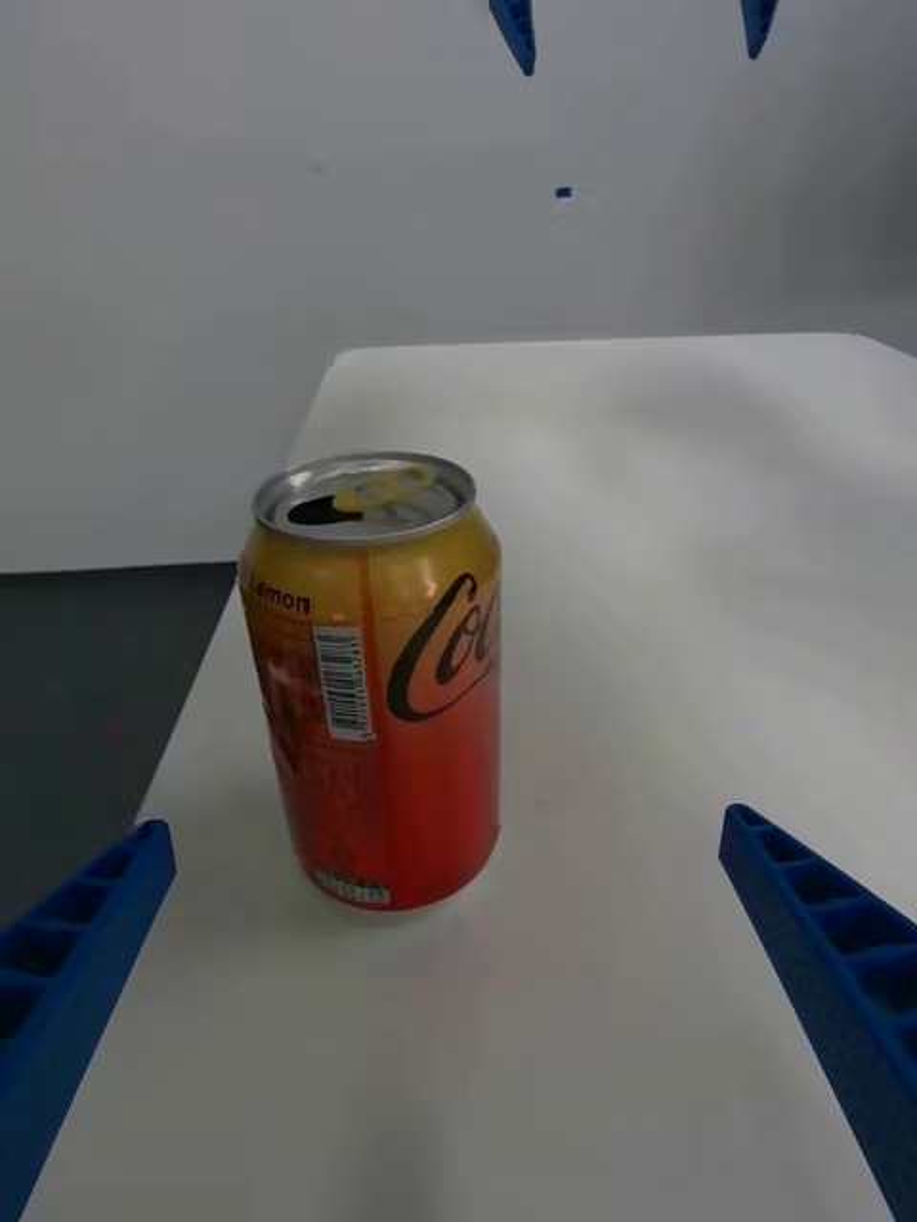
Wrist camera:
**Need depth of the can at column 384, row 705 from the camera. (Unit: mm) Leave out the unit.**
173

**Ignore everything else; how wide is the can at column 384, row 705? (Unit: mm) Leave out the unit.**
61

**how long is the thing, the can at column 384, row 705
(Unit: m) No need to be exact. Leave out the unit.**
0.13

